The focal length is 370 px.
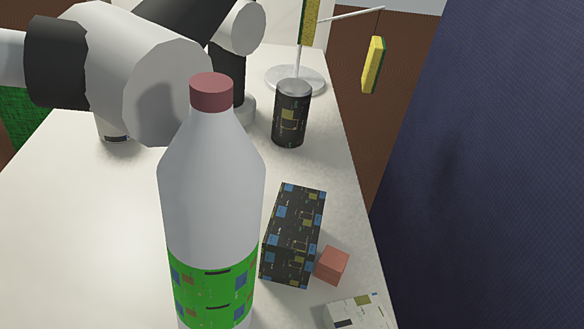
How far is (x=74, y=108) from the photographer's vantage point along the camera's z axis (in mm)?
306

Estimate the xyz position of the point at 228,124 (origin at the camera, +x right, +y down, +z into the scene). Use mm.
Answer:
(-46, -29, 269)

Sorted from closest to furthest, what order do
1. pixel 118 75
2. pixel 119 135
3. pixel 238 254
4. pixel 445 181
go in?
pixel 118 75 < pixel 238 254 < pixel 119 135 < pixel 445 181

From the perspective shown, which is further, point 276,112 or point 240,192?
point 276,112

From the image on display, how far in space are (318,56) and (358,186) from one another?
21.54 inches

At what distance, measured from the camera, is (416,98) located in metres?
1.236

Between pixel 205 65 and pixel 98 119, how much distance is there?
16.14 inches

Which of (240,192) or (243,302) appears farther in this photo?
(243,302)

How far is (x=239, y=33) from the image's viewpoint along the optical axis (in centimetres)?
63.4

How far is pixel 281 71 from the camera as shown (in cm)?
95.0

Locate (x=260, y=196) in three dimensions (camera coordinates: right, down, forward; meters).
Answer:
(-0.026, 0.026, 0.307)

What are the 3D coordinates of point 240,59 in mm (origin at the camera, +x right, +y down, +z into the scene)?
(-96, -193, 692)

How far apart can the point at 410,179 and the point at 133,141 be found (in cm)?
88.5

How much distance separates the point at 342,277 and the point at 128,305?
0.274 metres

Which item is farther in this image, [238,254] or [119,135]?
[119,135]

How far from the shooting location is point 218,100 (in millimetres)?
252

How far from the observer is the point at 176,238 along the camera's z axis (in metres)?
0.308

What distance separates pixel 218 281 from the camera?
1.103ft

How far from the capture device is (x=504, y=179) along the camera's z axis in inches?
30.98

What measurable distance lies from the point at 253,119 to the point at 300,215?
0.339 metres

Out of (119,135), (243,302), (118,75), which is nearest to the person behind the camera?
(118,75)

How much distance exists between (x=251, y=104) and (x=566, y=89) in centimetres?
56.9

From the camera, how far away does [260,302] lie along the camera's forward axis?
473 millimetres
